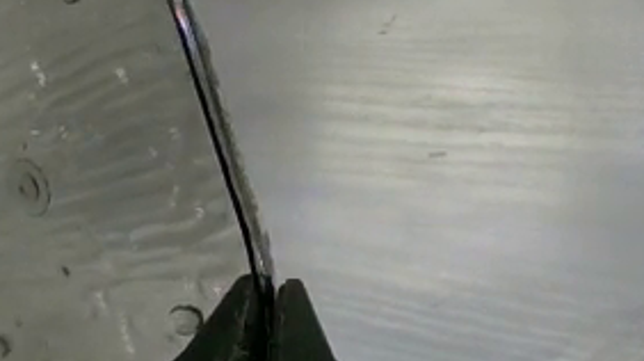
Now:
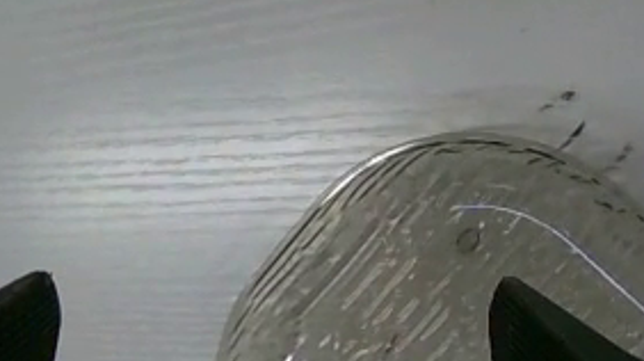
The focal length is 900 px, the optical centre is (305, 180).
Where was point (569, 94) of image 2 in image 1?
out of view
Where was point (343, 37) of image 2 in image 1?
[635, 225]
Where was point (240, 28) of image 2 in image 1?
[521, 188]
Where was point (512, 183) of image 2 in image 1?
out of view
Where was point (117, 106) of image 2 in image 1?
[372, 232]
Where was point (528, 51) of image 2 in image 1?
out of view
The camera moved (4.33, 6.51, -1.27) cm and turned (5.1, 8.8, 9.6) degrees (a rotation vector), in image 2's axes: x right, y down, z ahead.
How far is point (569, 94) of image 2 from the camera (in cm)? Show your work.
Match in image 1: out of view, so can't triangulate
Estimated depth ≈ 24.9 cm
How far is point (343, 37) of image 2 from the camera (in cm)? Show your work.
Match in image 1: (635, 225)
Lens distortion: small
Without the rotation = (635, 225) rotated by (-5.1, -8.8, -9.6) degrees = (497, 259)
Disparity in y = 259 - 37 = 222 px
Pixels from centre = 259 - 180 = 79 px
Depth = (focal length × move down - pixels from centre × move ahead) / disparity = (900 × 6.51 - 79 × (-1.27)) / 222 = (5859 - (-100.33)) / 222 = 5959.33 / 222 = 26.8 cm
